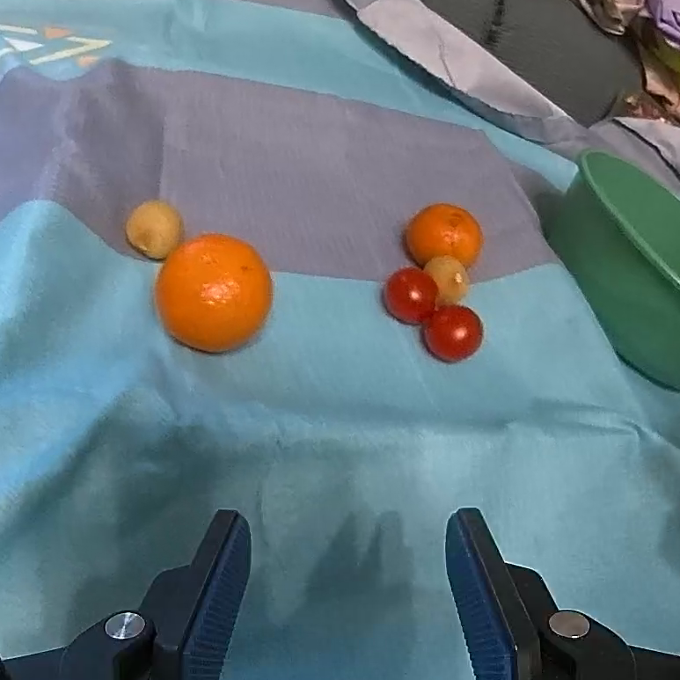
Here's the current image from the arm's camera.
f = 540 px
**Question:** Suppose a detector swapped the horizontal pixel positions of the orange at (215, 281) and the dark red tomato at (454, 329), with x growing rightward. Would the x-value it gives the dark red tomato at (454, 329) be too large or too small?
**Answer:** too small

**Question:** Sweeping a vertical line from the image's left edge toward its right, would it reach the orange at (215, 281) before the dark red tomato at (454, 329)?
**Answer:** yes

